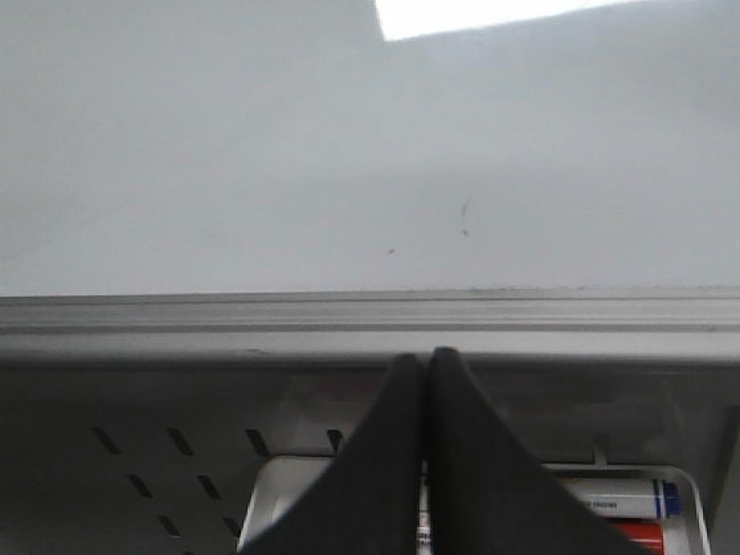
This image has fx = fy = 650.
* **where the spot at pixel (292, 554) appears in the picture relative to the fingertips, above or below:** Below.
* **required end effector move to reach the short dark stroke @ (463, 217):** 0.012 metres right, 0.002 metres up, 0.090 metres forward.
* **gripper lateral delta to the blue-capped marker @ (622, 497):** 0.077 metres right.
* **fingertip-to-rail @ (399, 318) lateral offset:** 0.009 metres left.
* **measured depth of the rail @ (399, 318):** 0.197 metres.
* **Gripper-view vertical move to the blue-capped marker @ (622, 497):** Down.
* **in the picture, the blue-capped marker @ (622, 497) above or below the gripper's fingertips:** Below.
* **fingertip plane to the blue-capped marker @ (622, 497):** 0.103 metres.
